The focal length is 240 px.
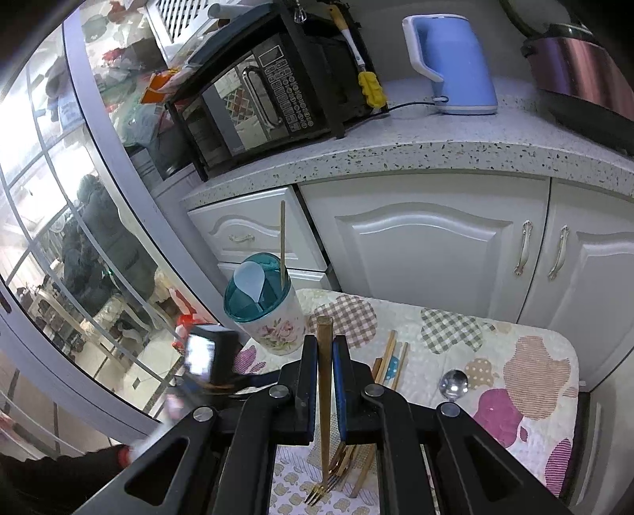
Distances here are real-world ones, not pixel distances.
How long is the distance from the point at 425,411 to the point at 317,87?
0.490 metres

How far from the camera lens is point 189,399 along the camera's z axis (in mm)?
203

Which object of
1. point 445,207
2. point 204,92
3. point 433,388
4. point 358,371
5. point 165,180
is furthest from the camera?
point 165,180

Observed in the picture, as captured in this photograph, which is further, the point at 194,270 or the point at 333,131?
the point at 194,270

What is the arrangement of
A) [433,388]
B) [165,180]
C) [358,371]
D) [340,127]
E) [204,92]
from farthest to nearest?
1. [165,180]
2. [204,92]
3. [340,127]
4. [433,388]
5. [358,371]

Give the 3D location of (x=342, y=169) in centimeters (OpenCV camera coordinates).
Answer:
(3.6, -17.3, 34.9)

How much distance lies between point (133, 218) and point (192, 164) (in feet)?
0.964

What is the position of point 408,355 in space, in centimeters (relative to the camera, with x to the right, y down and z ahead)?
(13.3, 11.1, 33.7)

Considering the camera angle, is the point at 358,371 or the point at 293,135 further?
the point at 293,135

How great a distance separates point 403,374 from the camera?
31.8cm

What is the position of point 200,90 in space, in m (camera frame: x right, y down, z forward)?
(-0.316, -0.503, 0.441)

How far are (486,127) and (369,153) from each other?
204 mm

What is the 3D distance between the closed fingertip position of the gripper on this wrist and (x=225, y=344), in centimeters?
12.9

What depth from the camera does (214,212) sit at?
1.983 ft

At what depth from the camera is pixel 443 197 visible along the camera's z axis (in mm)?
318

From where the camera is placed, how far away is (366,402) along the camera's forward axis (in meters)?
0.073

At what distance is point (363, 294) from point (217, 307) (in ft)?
1.883

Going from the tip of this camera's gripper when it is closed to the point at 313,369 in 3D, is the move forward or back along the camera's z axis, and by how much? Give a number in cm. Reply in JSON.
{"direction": "back", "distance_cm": 3.8}

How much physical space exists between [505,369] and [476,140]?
0.307 m

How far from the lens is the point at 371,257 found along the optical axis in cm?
49.1

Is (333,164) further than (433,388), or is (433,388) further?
(333,164)

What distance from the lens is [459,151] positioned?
0.239m

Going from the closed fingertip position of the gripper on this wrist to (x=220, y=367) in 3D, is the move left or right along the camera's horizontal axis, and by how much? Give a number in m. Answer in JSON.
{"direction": "left", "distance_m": 0.096}

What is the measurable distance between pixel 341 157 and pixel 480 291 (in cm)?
35.6

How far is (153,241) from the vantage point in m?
0.648

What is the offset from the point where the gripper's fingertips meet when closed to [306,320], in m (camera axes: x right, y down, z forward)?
(-0.026, 0.038, 0.333)

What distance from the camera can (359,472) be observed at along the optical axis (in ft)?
0.761
